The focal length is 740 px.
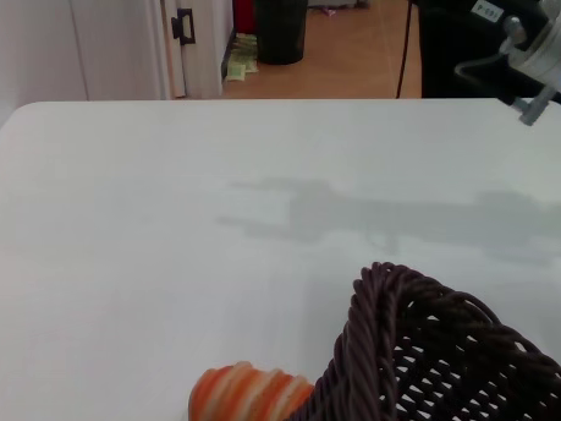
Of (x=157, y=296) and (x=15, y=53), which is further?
(x=15, y=53)

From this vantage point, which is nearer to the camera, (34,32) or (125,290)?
(125,290)

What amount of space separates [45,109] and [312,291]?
484 mm

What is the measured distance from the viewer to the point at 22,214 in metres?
0.714

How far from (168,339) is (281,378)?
0.135 m

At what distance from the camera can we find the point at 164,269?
63.4cm

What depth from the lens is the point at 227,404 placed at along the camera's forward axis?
0.440m

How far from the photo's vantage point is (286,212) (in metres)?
0.708

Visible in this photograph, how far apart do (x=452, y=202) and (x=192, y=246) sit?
0.251 m

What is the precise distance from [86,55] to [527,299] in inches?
35.28

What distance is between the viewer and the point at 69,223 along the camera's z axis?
0.699 meters

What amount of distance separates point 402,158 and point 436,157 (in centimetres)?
3.5

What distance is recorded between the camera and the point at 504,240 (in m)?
0.666

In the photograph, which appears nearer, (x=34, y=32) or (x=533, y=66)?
(x=533, y=66)

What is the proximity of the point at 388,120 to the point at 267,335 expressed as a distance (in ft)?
1.262

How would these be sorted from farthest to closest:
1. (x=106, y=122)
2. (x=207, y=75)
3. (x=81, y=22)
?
1. (x=207, y=75)
2. (x=81, y=22)
3. (x=106, y=122)

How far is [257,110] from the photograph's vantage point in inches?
35.49

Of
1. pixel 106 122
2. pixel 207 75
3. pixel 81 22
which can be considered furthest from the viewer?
pixel 207 75

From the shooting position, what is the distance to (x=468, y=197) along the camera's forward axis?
0.726m

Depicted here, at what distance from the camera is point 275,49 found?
2977mm

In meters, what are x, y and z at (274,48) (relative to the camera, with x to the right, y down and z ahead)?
(-0.024, -0.652, 2.975)

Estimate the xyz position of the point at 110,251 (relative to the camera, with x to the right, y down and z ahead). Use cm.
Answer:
(-15.2, 3.7, 66.0)

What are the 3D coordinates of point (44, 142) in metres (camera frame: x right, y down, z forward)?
(-0.270, -0.078, 0.841)
